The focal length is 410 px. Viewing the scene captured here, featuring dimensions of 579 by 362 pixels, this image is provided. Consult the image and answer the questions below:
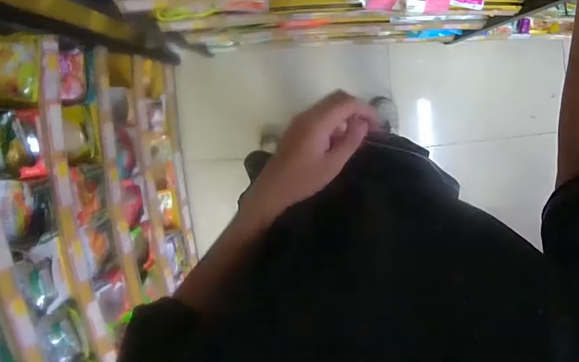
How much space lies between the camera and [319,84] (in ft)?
4.71

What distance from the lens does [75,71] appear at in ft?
2.71

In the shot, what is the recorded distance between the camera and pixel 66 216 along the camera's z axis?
73.3 cm

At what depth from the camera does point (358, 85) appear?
56.79 inches

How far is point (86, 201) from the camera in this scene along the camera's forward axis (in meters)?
0.85

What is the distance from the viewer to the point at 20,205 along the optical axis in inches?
25.05

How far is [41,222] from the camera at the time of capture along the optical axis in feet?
2.22

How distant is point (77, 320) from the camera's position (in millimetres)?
730

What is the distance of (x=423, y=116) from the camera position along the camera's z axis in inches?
154.27
